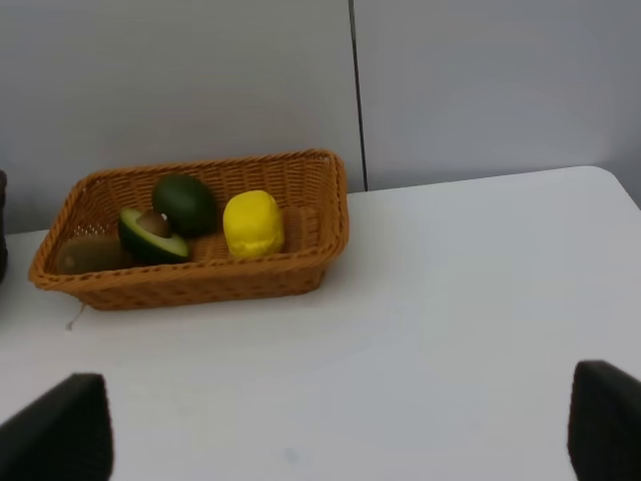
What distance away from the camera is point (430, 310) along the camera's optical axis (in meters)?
0.546

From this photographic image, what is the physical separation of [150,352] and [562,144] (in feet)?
1.643

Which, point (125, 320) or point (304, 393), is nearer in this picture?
point (304, 393)

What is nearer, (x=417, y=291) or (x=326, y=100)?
(x=417, y=291)

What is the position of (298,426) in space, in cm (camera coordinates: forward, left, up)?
(46.6, 1.5, -13.9)

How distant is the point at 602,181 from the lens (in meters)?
0.669

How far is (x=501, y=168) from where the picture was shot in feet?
2.350

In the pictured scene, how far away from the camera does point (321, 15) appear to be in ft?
1.956

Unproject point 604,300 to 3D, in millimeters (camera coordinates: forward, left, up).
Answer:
(530, -248, -47)

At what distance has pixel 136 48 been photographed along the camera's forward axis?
24.32 inches

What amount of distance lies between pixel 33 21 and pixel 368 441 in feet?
1.661

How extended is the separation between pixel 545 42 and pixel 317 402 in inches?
16.81

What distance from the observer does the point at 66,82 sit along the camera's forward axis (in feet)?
2.107

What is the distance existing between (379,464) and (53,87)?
50.4 centimetres

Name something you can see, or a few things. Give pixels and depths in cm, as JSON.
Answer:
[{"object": "tan basket", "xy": [201, 282], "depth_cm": 54.8}]

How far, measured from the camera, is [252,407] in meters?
0.486

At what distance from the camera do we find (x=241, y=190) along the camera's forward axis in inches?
27.25

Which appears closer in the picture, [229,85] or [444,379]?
[444,379]
